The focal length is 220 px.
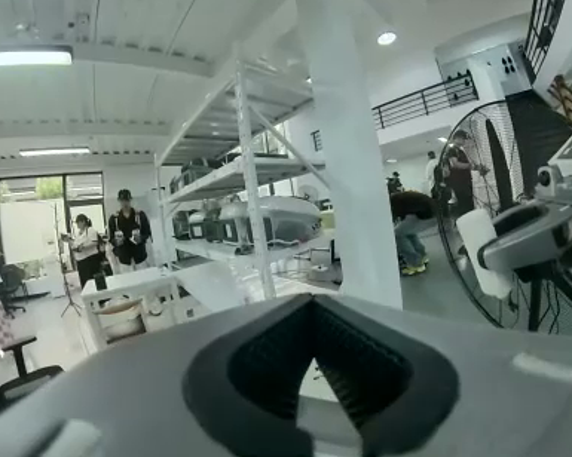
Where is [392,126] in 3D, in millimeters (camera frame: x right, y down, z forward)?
(3171, -2949, 5684)

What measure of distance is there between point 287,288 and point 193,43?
94.52 inches

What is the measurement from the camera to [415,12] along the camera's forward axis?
351.0cm

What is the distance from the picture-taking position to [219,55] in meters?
1.867

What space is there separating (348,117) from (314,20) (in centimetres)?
67.4

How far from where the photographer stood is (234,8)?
1.281 m

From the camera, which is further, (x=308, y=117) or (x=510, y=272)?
(x=308, y=117)

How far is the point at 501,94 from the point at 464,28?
18.883 feet

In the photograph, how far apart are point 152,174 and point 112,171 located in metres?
0.886

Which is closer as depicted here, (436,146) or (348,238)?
(348,238)

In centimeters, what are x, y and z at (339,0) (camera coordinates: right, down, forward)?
(30.7, -141.1, 92.3)

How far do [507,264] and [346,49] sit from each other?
1.289 m

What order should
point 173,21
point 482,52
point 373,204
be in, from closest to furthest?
point 373,204 < point 173,21 < point 482,52

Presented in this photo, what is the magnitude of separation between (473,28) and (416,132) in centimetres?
403.9

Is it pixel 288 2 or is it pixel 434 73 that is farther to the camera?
pixel 434 73

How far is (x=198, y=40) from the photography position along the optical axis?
5.337ft

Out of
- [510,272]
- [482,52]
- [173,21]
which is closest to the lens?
[510,272]

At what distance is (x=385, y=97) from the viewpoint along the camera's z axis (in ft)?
18.664

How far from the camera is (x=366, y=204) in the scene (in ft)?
3.303

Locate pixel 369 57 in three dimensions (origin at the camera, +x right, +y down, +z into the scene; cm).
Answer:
(258.7, -537.4, 543.5)

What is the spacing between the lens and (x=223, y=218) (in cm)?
142.8

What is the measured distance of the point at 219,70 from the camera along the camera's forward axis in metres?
1.912

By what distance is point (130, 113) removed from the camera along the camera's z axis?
2.833m
